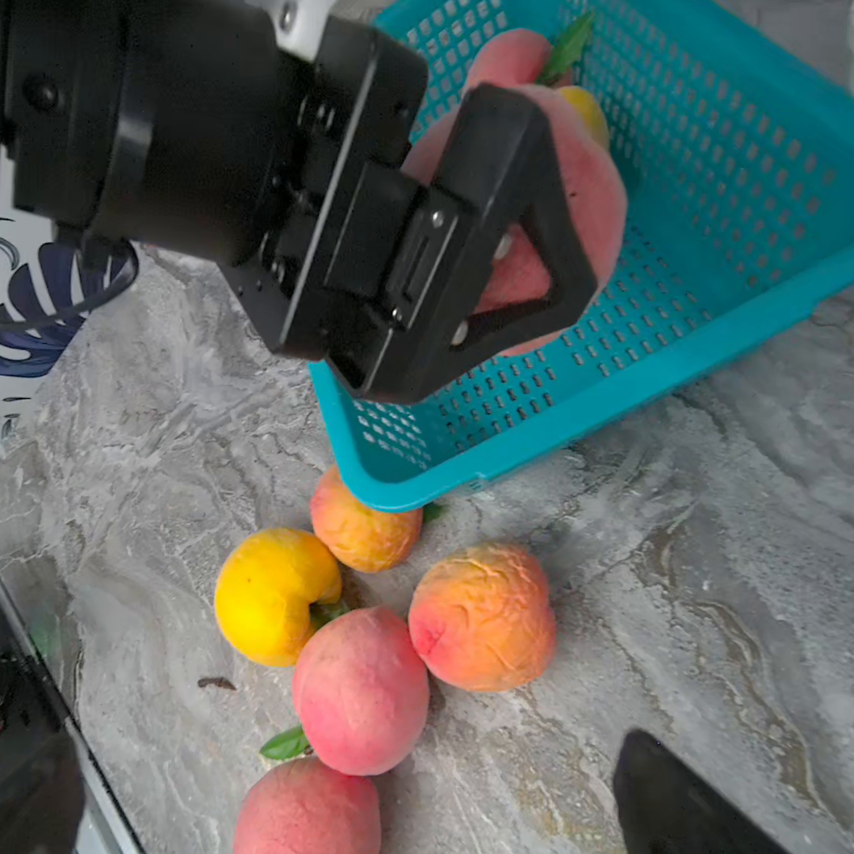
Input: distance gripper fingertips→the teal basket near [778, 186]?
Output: 313 mm
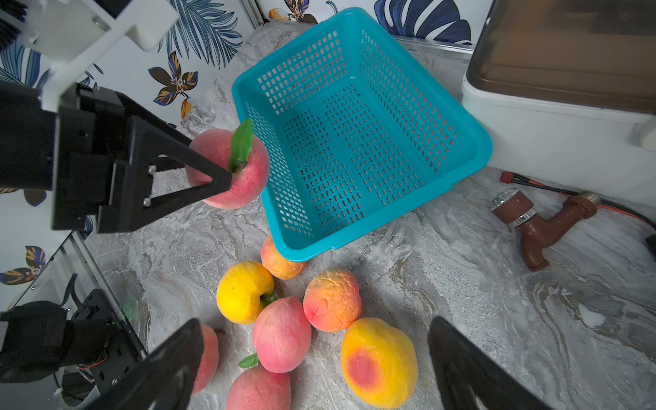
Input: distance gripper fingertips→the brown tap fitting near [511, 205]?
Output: 295 mm
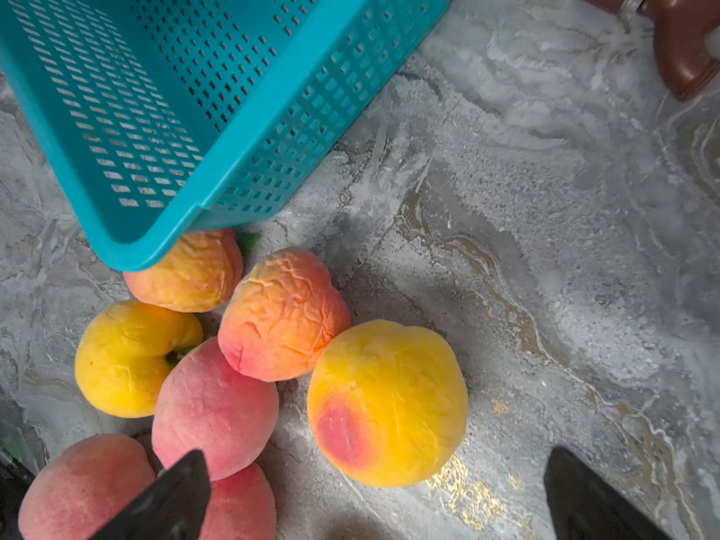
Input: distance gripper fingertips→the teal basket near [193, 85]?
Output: 323 mm
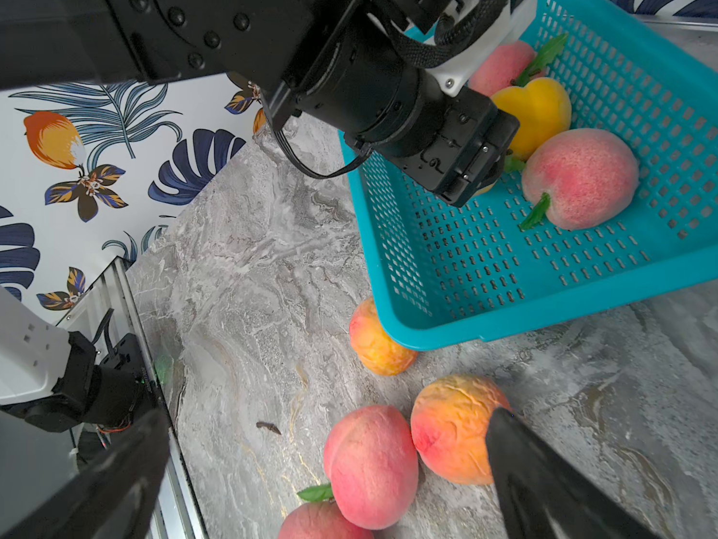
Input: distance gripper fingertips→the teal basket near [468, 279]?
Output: 274 mm
